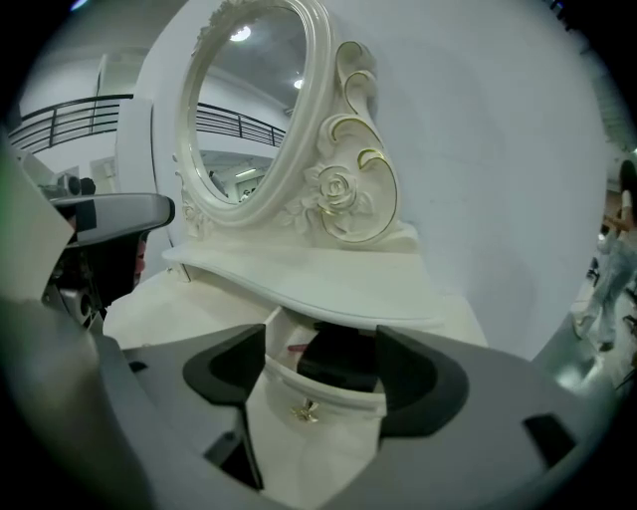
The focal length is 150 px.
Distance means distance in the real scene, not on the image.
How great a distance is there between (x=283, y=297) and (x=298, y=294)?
1.6cm

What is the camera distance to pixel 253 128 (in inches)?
150.99

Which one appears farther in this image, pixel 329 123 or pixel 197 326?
pixel 197 326

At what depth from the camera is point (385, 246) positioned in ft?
0.69

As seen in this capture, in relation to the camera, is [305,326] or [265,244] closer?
[305,326]

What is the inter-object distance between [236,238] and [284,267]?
0.22 metres

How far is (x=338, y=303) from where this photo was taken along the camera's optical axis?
0.13 m

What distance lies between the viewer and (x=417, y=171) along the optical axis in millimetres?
176

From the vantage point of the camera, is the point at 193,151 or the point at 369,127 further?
the point at 193,151

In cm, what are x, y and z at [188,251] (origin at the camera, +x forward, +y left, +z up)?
(35.8, 37.5, 0.2)

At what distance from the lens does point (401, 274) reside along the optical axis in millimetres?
161

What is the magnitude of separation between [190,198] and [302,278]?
0.48m

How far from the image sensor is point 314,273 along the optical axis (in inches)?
7.36

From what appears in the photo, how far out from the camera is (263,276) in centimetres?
19.1

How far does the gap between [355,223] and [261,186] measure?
174 mm

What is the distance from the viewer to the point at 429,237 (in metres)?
0.20

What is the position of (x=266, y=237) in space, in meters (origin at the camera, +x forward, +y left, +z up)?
(0.307, 0.108, 0.031)

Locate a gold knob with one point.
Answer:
(304,411)
